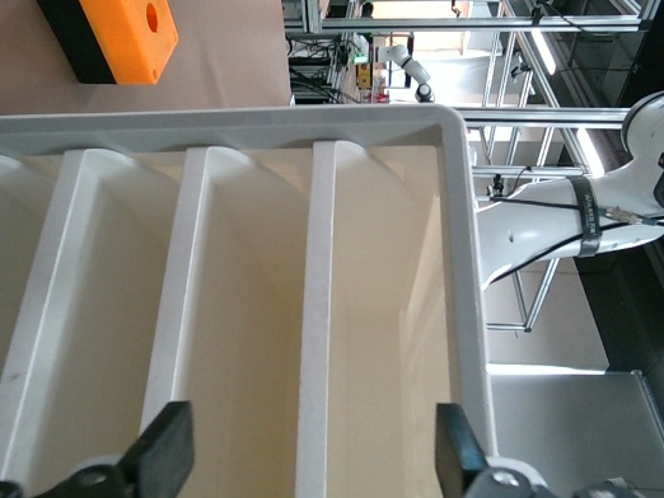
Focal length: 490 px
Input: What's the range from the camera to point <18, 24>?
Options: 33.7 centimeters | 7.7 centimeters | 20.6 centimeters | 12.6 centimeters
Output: 33.7 centimeters
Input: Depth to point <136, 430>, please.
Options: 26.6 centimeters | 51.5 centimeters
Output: 26.6 centimeters
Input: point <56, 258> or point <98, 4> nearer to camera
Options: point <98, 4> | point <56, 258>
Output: point <56, 258>
